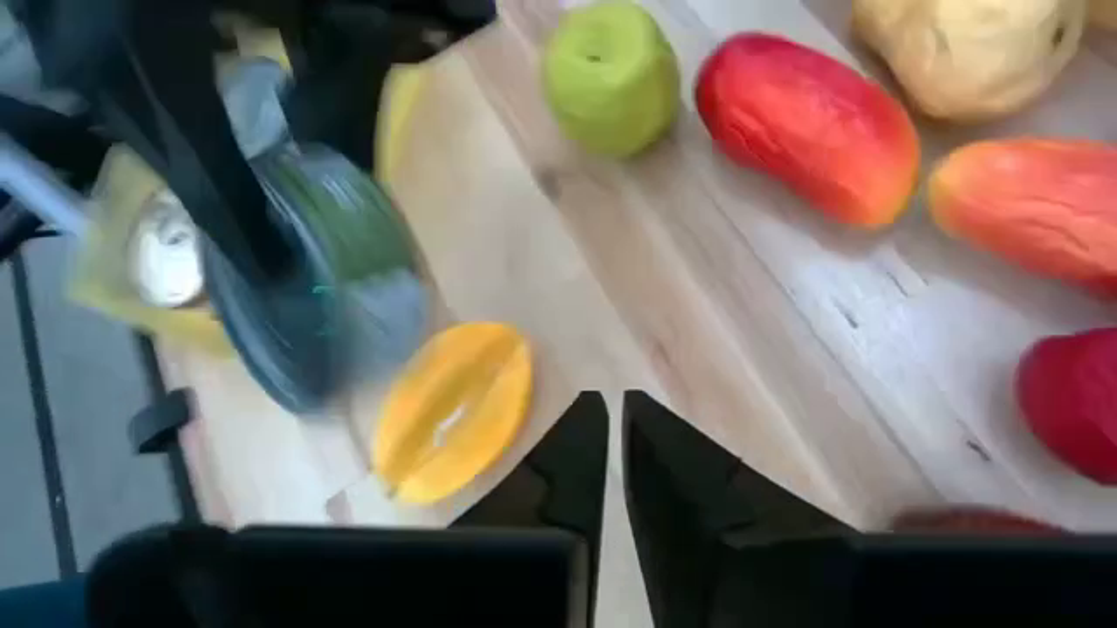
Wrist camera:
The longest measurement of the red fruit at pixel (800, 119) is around 4.2 inches.
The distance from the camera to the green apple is 10.6 inches.
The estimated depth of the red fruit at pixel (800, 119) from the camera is 9.7 inches.
